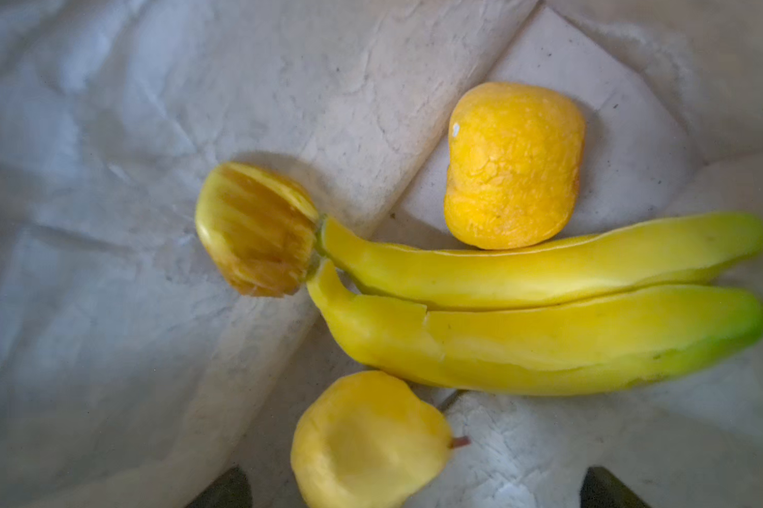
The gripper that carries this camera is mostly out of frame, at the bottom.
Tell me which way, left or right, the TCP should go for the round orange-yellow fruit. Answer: right
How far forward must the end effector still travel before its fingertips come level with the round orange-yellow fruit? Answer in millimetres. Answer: around 70 mm
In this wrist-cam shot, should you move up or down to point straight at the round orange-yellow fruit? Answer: up
